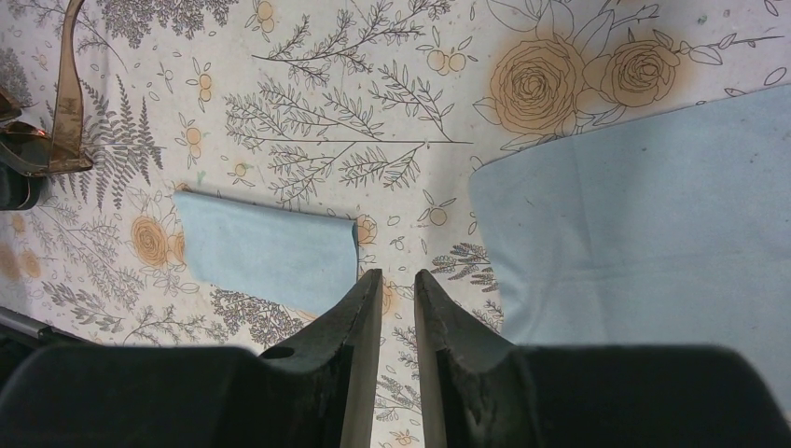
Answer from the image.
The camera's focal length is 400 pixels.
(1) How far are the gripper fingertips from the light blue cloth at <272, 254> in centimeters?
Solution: The fingertips are 13.6 cm from the light blue cloth at <272, 254>.
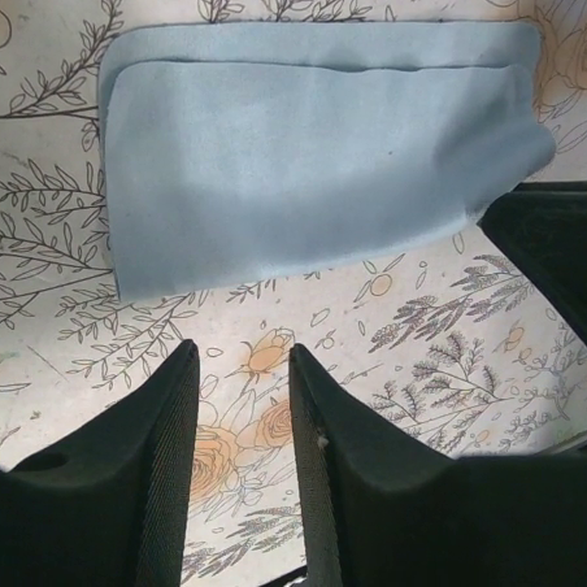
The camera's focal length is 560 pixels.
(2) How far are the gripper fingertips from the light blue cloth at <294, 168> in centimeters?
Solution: The fingertips are 5.4 cm from the light blue cloth at <294, 168>.
